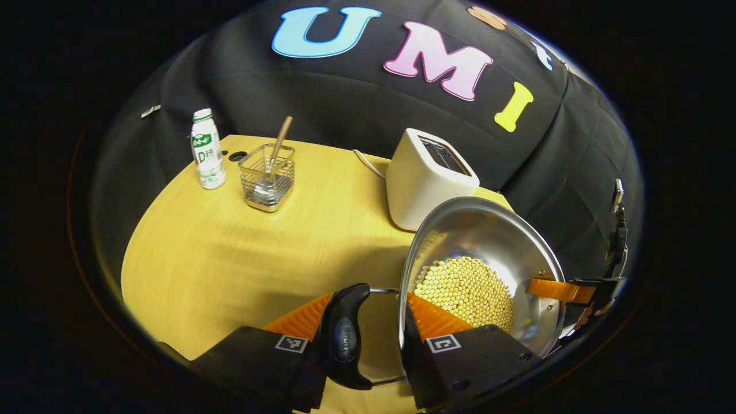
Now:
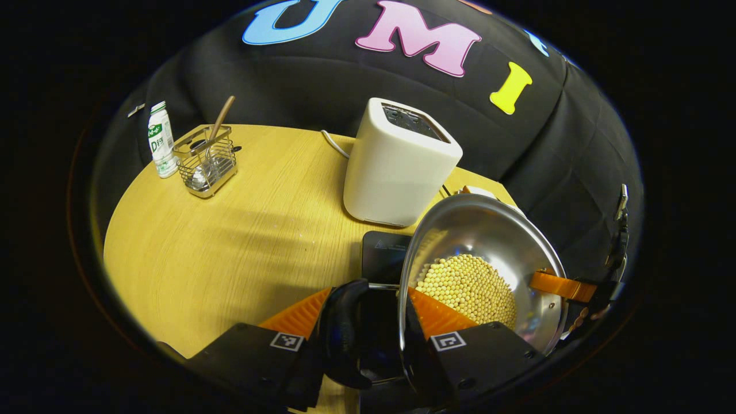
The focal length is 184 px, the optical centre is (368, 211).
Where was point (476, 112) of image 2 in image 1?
[483, 133]
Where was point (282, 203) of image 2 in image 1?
[343, 218]
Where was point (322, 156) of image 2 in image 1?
[361, 175]
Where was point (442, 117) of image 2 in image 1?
[454, 138]
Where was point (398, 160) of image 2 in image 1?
[442, 191]
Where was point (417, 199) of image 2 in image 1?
hidden
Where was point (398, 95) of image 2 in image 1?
[418, 118]
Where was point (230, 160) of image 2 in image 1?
[290, 178]
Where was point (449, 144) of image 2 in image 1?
[470, 177]
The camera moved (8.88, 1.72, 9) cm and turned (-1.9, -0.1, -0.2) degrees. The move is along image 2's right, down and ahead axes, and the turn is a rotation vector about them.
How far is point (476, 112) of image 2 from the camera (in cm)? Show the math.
Same point in image 1: (483, 133)
Lens distortion: too large to triangulate
Depth ≈ 49.3 cm
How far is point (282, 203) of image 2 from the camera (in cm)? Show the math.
Same point in image 1: (343, 218)
Lens distortion: too large to triangulate
Depth ≈ 27.1 cm
